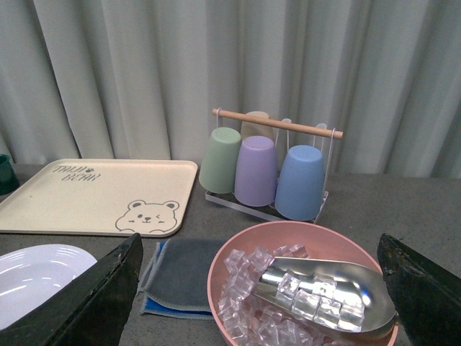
The distance between the lens and the pink bowl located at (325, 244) is 0.382 m.
Seen from the wrist camera, the pink bowl is offset from the fingertips by 0.118 m to the right.
Going by the hand-eye camera, the hand must shift toward the pink bowl down.
